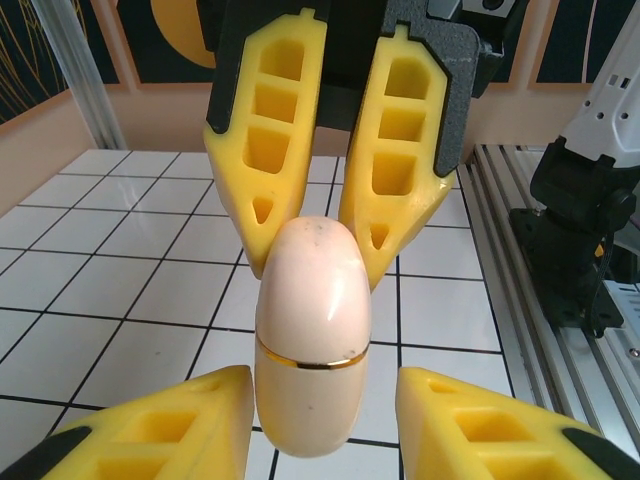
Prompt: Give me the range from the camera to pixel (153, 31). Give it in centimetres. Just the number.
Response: 68.1

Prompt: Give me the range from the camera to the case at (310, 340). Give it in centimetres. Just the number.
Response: 6.9

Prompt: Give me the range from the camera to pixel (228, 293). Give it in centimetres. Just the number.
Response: 46.0

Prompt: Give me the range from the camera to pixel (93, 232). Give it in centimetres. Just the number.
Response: 56.3

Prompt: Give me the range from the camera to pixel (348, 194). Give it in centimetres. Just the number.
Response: 10.1

